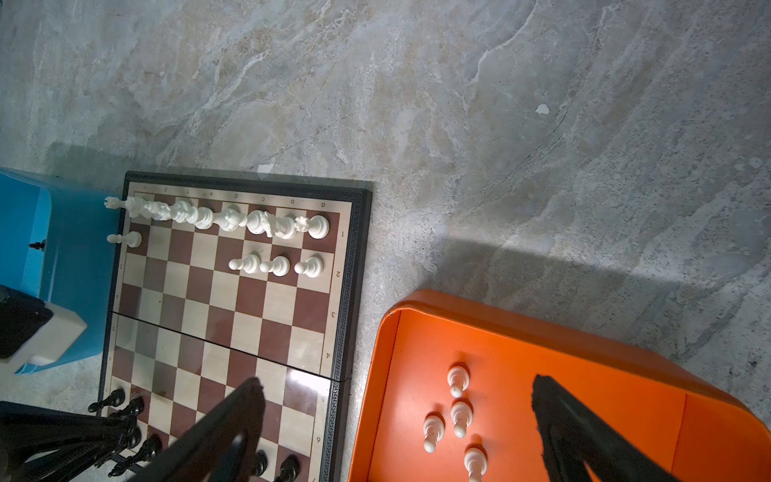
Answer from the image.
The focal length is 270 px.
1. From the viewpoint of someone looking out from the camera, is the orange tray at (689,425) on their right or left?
right
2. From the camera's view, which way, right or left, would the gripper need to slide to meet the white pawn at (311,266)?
left
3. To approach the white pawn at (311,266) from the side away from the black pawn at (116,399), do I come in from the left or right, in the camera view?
right
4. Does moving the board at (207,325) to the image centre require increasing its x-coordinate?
yes
